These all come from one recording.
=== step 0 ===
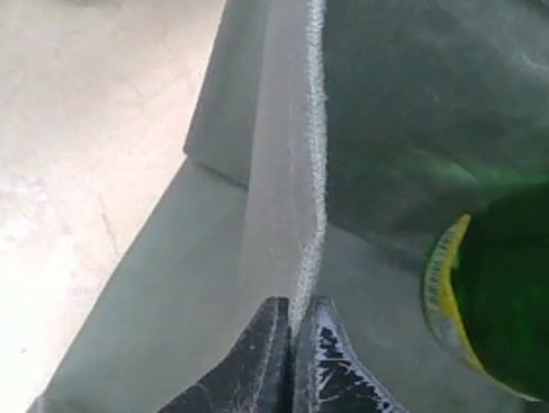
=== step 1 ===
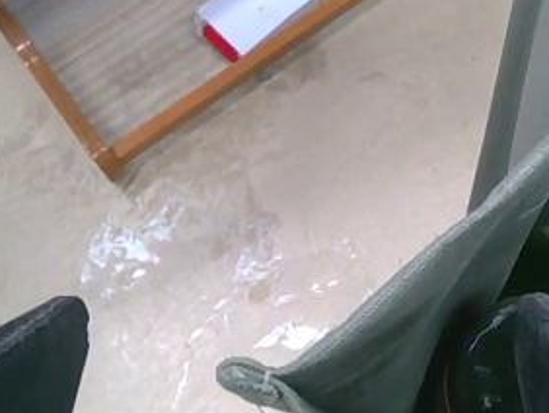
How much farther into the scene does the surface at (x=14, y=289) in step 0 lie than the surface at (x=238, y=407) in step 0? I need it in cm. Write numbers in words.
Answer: thirty centimetres
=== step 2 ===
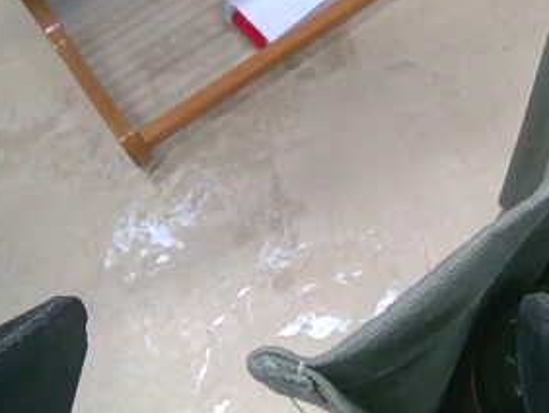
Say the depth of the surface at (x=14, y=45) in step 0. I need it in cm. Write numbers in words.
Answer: forty-one centimetres
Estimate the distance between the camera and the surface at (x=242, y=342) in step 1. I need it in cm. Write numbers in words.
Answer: forty-five centimetres
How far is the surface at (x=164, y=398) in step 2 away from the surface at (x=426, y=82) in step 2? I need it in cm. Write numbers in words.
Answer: twenty-five centimetres
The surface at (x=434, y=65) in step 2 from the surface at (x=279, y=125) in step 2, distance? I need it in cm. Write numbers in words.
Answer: eleven centimetres
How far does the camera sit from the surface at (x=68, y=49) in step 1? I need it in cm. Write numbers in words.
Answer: fifty-four centimetres
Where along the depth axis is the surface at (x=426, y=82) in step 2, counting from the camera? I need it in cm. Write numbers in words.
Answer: forty-nine centimetres
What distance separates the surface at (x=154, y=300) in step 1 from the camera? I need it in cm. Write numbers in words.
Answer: forty-seven centimetres
